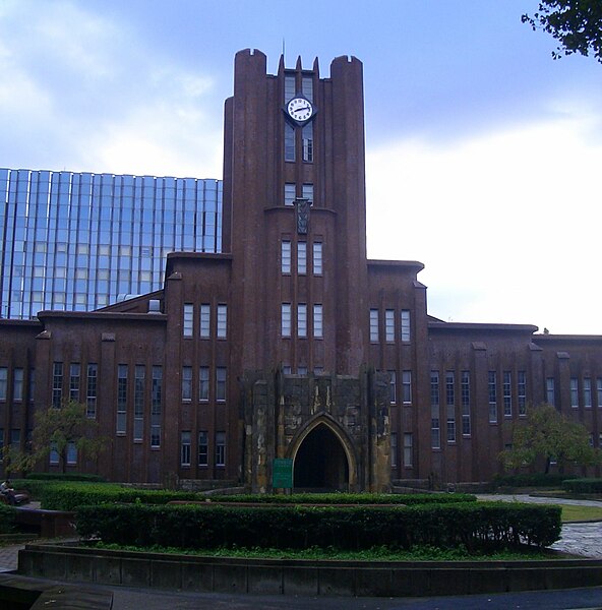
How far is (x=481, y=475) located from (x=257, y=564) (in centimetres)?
3715

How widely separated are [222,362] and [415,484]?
1196cm

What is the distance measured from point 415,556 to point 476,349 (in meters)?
36.4

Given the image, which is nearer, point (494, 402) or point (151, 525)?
point (151, 525)

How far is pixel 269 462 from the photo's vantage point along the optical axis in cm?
4053

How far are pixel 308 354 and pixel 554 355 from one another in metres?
15.9

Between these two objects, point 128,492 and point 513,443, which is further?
point 513,443

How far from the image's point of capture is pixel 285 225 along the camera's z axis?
48.5m

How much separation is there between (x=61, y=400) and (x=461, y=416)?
71.4 ft

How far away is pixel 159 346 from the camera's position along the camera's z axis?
158 ft

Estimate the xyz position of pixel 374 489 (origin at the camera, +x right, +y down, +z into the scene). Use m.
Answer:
(3.28, 8.20, 40.12)

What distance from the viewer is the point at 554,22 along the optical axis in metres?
18.4

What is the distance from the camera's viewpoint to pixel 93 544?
1694 cm

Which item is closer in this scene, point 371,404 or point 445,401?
point 371,404

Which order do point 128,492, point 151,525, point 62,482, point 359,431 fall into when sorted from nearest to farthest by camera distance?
1. point 151,525
2. point 128,492
3. point 62,482
4. point 359,431

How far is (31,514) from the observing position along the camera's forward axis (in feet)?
73.9

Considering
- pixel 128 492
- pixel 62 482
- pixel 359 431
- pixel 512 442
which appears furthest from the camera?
pixel 512 442

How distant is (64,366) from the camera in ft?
155

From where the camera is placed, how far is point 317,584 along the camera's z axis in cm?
1419

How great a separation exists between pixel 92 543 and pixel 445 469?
35007 millimetres

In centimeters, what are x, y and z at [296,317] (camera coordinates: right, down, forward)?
(-24, 67, 4769)

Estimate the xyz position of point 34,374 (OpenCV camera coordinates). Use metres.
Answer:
(-14.54, 3.79, 49.19)

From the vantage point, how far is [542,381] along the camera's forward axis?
51.6 m
